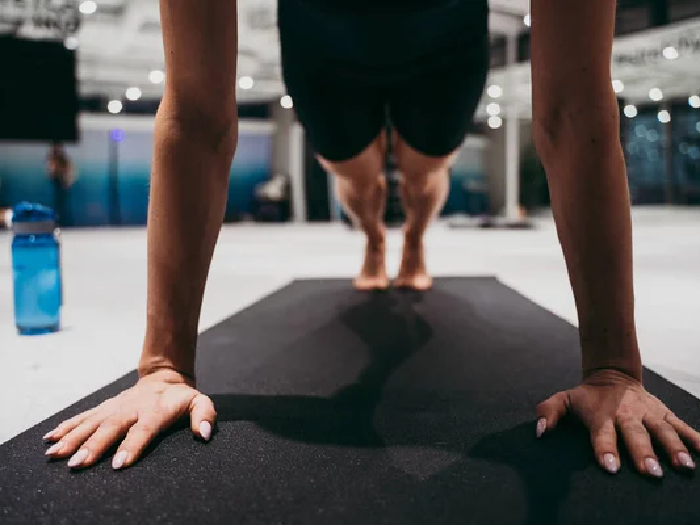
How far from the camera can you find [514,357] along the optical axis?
1.30 meters

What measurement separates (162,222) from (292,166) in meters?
12.6

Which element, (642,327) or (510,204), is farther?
(510,204)

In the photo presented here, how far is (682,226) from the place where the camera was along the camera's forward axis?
7.32 metres

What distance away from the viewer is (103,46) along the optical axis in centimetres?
927

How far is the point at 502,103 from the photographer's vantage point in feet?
41.4

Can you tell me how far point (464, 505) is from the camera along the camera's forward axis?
626 millimetres

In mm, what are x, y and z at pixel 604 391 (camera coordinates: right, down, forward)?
(343, 174, 813)

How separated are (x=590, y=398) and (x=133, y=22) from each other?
844cm

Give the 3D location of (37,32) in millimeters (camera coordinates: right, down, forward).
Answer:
(-4209, -3103, 8010)

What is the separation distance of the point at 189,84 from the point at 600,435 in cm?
74

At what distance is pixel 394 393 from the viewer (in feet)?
3.45

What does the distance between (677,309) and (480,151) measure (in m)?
13.0

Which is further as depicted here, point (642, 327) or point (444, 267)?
point (444, 267)

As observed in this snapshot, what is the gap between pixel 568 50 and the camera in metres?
0.84

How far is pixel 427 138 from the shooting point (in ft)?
5.89

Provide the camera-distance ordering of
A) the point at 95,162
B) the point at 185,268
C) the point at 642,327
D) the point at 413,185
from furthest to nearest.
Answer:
the point at 95,162, the point at 413,185, the point at 642,327, the point at 185,268

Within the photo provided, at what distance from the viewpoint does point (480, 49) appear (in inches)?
61.5

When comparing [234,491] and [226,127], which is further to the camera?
[226,127]

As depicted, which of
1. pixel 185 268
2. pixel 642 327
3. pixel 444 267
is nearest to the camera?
pixel 185 268

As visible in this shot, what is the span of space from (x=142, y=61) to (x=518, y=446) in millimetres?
10755

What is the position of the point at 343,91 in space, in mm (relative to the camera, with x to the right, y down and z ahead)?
(-18, -455, 1590)

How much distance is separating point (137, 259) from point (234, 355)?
3142 millimetres
